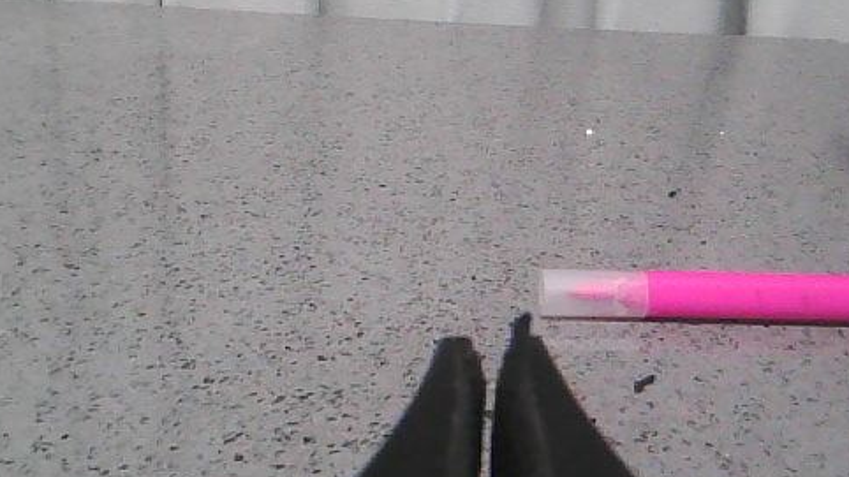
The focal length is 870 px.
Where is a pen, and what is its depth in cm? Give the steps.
Location: (575, 293)
Opposite edges: (733, 319), (734, 273)
Apparent size = √((734 - 733)² + (319 - 273)²) = 46 px
Real size ≈ 1.5 cm
Distance = focal length × real size / apparent size = 870 × 1.5 / 46 = 28.4 cm
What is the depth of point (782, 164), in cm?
42.6
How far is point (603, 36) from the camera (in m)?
0.62
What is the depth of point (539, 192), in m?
0.38
